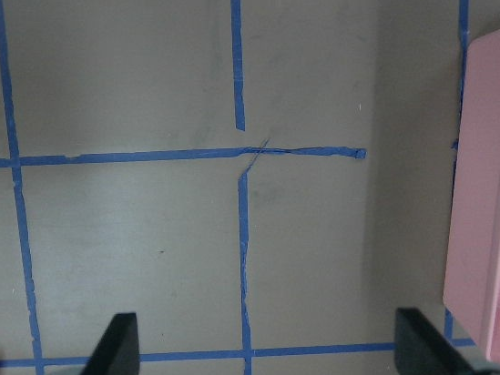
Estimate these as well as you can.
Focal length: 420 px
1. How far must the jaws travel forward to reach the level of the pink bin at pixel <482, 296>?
23.4 centimeters
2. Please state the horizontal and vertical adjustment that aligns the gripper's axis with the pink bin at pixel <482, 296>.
right: 22.3 centimeters; down: 8.9 centimeters
